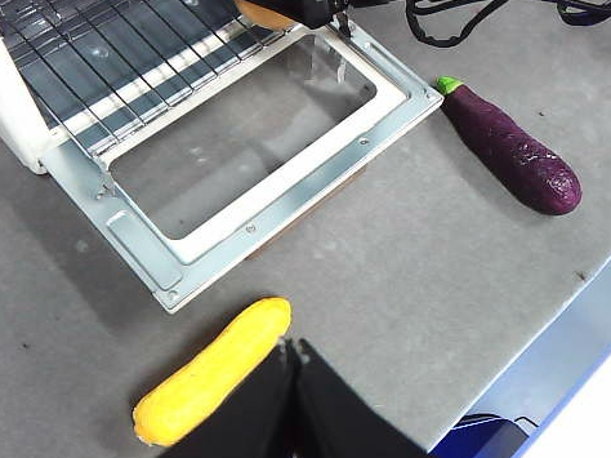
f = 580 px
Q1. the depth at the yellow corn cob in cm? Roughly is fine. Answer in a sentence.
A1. I'd say 39 cm.

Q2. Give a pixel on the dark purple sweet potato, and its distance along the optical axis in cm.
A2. x=512, y=150, 50 cm

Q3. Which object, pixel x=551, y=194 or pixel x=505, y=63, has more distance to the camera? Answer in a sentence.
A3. It's pixel x=505, y=63.

